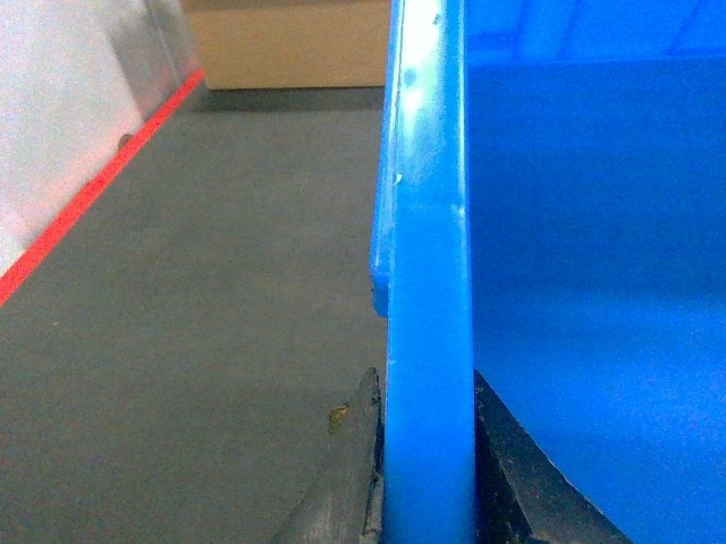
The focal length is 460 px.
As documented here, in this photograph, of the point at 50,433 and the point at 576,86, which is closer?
the point at 576,86

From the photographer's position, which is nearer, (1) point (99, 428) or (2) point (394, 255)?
(2) point (394, 255)

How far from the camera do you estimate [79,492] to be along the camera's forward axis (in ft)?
1.371

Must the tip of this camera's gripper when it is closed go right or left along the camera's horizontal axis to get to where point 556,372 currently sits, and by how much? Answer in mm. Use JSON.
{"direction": "right", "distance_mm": 80}

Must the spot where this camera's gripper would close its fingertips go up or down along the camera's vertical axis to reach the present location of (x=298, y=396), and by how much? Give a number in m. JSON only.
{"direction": "down", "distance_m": 0.093}

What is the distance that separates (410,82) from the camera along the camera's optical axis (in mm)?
105

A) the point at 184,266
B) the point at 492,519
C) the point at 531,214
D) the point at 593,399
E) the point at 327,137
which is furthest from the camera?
the point at 327,137

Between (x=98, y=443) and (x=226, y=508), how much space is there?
0.161 m

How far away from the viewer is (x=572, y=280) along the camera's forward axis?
0.788ft

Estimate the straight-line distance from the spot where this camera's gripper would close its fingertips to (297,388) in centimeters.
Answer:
39.3

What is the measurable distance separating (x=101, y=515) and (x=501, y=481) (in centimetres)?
45.3

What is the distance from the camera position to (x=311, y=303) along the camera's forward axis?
56.3cm

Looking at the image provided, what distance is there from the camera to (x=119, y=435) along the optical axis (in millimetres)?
455

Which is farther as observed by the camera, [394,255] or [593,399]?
[593,399]

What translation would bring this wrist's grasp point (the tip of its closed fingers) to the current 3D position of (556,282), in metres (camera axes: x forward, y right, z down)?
(0.140, 0.087, -0.023)

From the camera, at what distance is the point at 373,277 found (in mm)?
89

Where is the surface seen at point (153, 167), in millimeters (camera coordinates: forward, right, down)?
(866, -416, -221)

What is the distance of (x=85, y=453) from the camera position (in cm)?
44.6

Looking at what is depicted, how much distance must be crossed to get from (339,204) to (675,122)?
1.651 ft

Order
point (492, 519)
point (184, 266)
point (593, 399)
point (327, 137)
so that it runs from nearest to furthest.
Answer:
point (492, 519)
point (593, 399)
point (184, 266)
point (327, 137)

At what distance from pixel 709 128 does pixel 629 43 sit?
7.0 centimetres

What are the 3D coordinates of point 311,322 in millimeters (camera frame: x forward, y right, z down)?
(539, -73, 46)

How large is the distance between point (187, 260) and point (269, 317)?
0.627ft

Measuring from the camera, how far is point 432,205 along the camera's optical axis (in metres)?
0.087

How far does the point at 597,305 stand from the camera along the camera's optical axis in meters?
0.234

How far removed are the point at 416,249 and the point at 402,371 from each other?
0.022 meters

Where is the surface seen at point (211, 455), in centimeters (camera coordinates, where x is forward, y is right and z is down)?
(43.0, -15.2, 16.2)
